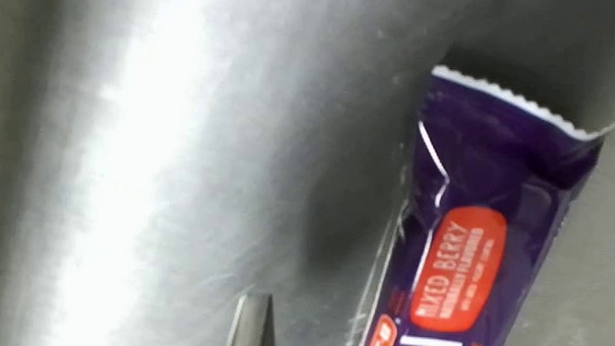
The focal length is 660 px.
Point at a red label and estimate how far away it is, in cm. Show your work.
Pixel: (465, 252)
Endpoints: (425, 257), (493, 281)
Apparent size = √((493 - 425)² + (281 - 257)²) = 72 px
Physical size ≈ 1.8 cm
Depth = focal length × physical size / apparent size = 660 × 1.8 / 72 = 16.5 cm
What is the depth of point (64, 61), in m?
0.138
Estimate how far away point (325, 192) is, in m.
0.166
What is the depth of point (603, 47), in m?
0.152
